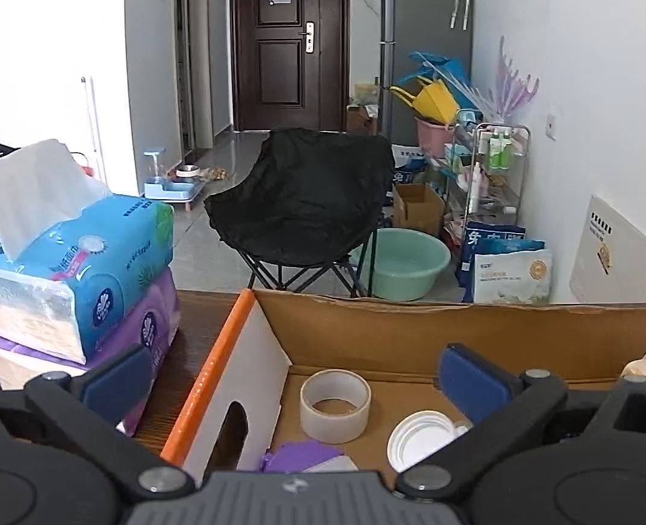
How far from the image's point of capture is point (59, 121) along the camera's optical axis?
7.301 feet

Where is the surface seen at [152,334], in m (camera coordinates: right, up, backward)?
(-0.119, -0.052, -0.300)

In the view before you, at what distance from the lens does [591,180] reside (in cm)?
120.1

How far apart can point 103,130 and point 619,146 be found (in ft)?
8.010

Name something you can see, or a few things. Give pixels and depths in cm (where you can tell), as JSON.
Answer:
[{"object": "black folding chair", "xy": [306, 202], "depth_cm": 149.3}, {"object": "open cardboard box", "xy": [451, 326], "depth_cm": 28.7}, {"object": "white lid", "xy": [421, 438]}, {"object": "tape roll", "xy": [336, 405]}]

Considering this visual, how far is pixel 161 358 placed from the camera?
0.311 m

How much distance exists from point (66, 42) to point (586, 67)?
2.499 meters

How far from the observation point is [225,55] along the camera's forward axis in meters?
3.878

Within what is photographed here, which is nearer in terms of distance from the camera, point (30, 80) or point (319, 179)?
point (319, 179)

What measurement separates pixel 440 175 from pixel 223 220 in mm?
1225

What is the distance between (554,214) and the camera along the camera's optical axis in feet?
4.799

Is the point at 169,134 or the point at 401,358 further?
the point at 169,134

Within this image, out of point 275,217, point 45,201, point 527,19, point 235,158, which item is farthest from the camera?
point 235,158

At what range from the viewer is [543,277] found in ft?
4.701

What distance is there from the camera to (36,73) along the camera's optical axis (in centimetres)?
208.4

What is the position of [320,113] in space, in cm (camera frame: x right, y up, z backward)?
(-1.5, 144.5, -424.5)

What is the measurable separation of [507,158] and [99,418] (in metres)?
1.735

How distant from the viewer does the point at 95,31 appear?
6.557ft
